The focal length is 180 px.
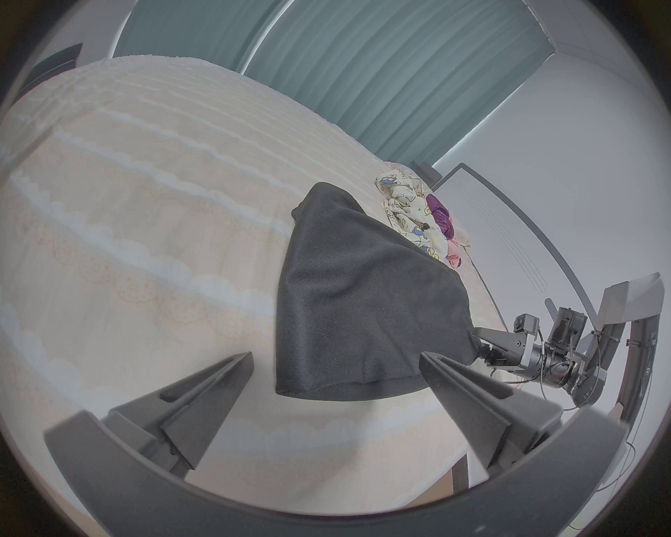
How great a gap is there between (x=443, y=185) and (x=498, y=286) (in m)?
0.920

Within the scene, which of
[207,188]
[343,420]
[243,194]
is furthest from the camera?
[243,194]

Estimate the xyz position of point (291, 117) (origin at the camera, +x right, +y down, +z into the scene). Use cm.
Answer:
(-13.3, -46.5, 45.0)

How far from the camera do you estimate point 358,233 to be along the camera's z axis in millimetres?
147

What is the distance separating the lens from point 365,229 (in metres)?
0.158

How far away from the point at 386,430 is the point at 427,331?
99 mm

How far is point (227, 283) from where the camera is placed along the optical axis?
100 mm

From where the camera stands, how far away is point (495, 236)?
2.684 feet

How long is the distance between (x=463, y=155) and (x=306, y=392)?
1.858m

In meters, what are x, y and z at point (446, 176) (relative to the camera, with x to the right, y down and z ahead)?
(0.916, -0.760, 1.239)

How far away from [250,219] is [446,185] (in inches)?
61.55

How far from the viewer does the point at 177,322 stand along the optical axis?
0.231 ft

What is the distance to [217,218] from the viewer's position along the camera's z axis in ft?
0.392

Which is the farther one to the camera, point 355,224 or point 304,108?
point 304,108

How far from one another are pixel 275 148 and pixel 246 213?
0.606 ft

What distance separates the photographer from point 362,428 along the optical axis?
0.303 feet

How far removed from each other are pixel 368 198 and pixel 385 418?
36.8 centimetres

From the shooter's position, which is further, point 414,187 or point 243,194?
point 414,187

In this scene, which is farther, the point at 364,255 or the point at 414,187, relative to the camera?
the point at 414,187

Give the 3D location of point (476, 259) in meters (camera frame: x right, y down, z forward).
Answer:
(0.820, -0.052, 0.888)

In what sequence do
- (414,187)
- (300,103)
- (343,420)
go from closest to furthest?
1. (343,420)
2. (414,187)
3. (300,103)

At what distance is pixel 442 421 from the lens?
133 mm

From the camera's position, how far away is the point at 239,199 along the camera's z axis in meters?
0.144
